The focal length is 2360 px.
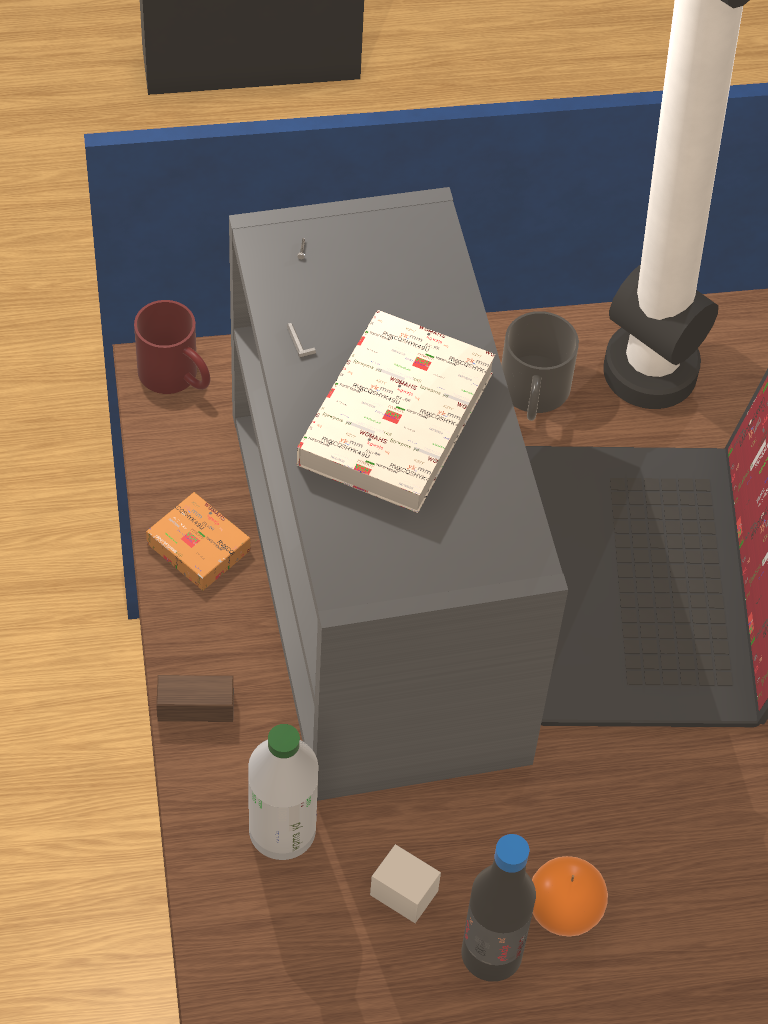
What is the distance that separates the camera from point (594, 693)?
8.071 ft

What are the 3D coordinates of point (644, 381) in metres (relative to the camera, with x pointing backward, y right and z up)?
(-2.663, 0.294, 0.147)

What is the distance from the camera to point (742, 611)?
2524 mm

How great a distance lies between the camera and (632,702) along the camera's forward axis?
2456 millimetres

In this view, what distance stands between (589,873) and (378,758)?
0.237m

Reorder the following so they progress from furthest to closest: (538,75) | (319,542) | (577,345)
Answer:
(538,75), (577,345), (319,542)

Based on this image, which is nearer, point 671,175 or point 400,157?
point 671,175

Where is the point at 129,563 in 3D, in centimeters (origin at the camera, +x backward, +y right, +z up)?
(-341.2, -36.8, -7.5)

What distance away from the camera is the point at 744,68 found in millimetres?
4237

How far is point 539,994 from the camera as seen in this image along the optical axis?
7.493 ft

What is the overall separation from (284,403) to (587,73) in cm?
213.1

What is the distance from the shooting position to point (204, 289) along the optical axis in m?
2.922

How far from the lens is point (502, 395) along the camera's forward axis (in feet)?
7.425

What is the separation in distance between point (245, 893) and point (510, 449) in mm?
516

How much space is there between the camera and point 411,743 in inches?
91.69

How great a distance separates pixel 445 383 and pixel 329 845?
48.8 centimetres

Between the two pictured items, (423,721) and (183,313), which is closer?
(423,721)

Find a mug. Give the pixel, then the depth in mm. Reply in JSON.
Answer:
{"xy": [539, 361], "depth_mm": 2712}
